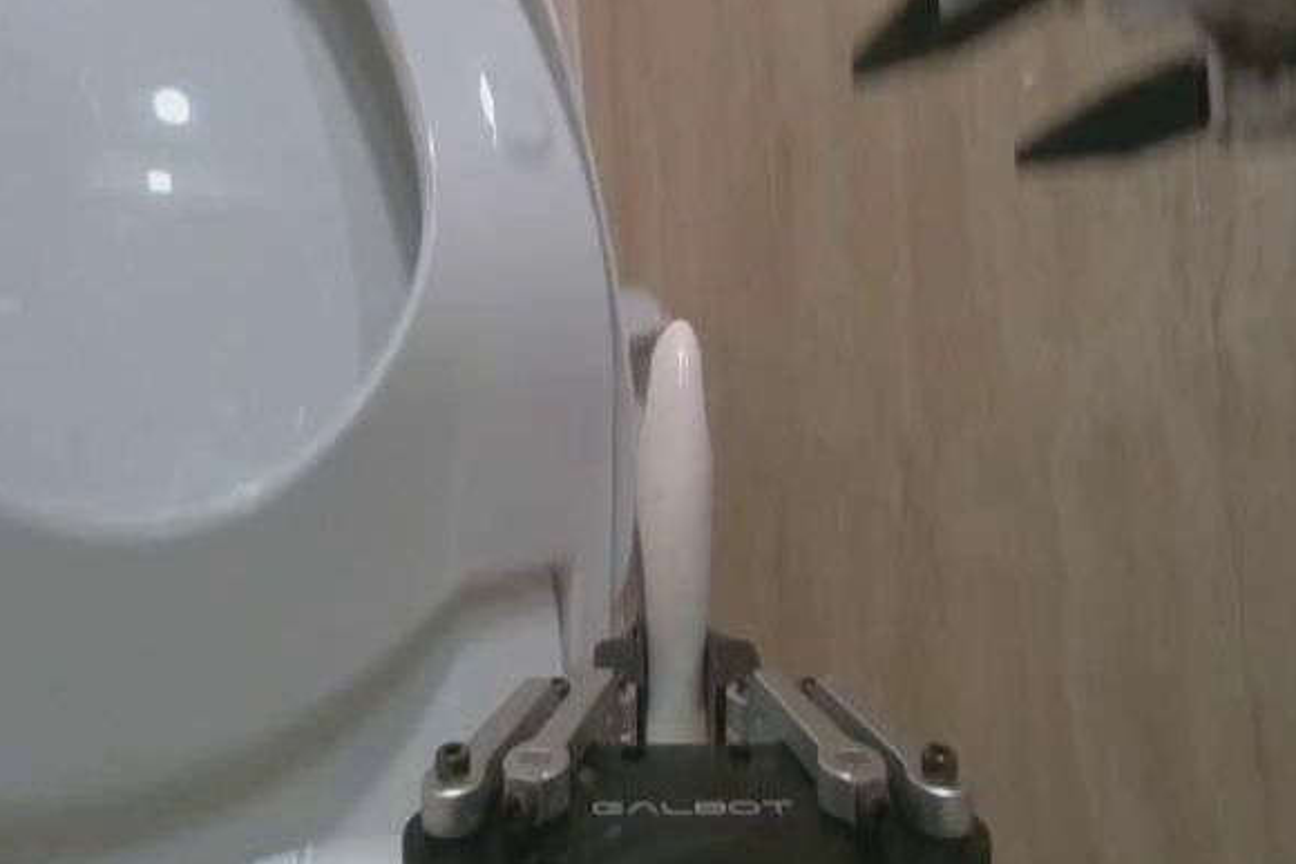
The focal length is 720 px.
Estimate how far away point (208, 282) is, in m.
0.31
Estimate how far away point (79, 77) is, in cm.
29.3
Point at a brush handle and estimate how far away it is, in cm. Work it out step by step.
Location: (671, 536)
Edges: (640, 532), (711, 532)
Apparent size = 711 - 640 = 71 px
Physical size ≈ 1.8 cm
Depth = focal length · physical size / apparent size = 720 · 1.8 / 71 = 18.3 cm
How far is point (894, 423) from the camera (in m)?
0.55
